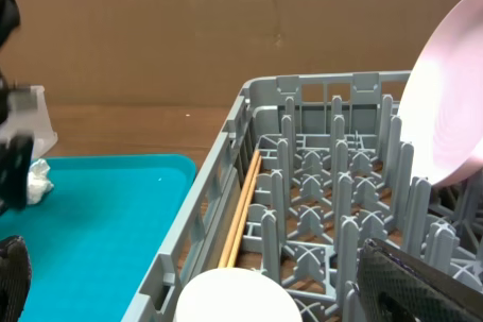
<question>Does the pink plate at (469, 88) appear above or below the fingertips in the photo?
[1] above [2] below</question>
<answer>1</answer>
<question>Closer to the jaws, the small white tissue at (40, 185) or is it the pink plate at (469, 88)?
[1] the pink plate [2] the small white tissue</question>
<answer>1</answer>
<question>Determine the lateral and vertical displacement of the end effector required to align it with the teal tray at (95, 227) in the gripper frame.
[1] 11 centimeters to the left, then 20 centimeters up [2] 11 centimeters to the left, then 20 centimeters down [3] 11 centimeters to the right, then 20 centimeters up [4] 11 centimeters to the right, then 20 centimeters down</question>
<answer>2</answer>
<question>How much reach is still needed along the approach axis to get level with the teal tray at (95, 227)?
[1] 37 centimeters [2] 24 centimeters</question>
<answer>2</answer>
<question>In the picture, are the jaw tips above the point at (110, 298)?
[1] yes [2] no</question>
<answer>1</answer>
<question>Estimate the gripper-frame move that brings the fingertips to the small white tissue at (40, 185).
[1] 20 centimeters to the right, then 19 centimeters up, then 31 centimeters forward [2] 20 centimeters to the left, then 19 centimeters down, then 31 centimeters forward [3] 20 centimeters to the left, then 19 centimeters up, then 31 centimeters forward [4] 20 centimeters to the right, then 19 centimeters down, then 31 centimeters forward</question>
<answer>2</answer>
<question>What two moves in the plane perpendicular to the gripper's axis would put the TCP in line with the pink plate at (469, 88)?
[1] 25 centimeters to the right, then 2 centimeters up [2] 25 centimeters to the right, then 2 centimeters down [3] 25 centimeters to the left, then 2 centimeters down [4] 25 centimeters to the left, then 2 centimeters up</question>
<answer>2</answer>
